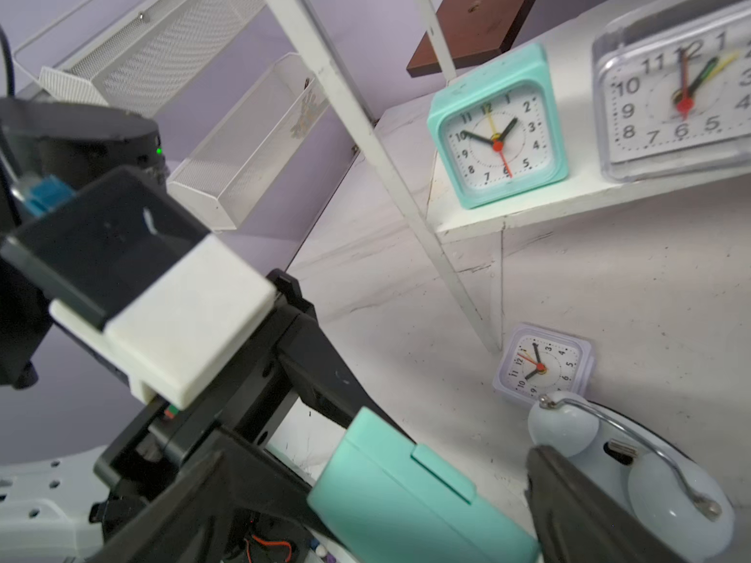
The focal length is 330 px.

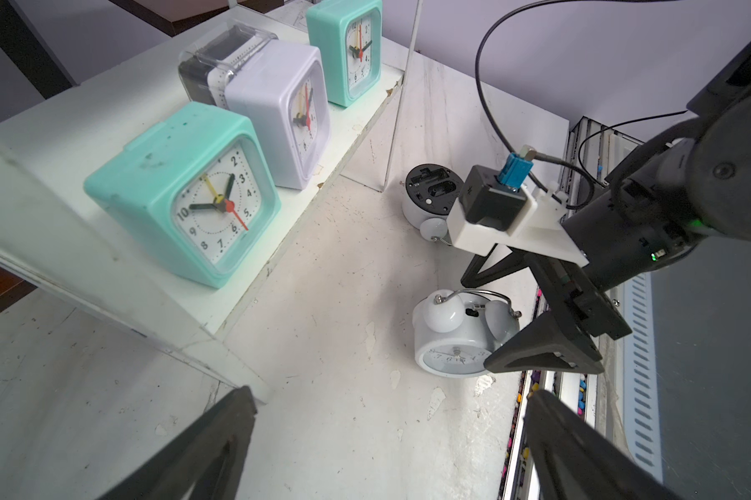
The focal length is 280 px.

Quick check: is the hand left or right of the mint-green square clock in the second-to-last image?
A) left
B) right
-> A) left
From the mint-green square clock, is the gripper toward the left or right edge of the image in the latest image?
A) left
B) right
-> B) right
